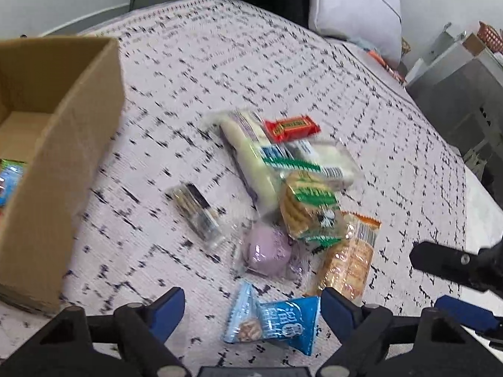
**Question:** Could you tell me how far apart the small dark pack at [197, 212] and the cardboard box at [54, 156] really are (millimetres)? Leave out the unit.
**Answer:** 113

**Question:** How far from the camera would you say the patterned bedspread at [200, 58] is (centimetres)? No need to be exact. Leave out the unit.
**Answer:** 32

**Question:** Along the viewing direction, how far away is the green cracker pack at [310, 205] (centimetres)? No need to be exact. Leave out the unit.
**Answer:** 20

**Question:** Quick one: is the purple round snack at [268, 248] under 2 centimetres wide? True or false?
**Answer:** False

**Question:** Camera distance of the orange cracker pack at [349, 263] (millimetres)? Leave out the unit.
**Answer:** 212

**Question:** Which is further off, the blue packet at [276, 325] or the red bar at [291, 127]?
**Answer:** red bar

